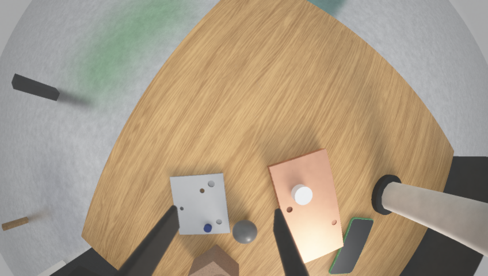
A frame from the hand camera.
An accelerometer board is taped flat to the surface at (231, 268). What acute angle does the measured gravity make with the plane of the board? ~0 degrees.
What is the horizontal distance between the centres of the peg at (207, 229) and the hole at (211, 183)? ~8 centimetres.
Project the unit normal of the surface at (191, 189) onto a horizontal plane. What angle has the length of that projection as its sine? ~0 degrees.
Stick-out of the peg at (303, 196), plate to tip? ~2 centimetres.
